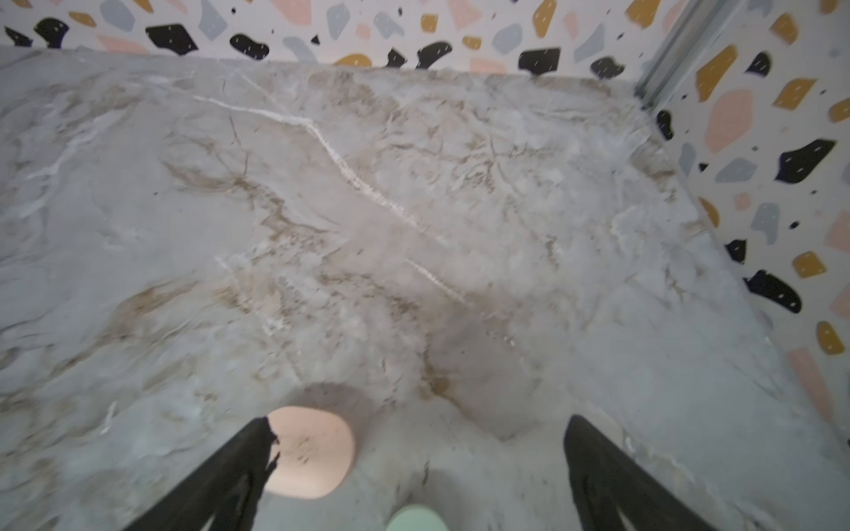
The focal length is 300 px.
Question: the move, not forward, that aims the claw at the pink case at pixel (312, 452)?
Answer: 58 mm to the left and 77 mm down

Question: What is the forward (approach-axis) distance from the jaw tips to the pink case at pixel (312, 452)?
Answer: 43 mm

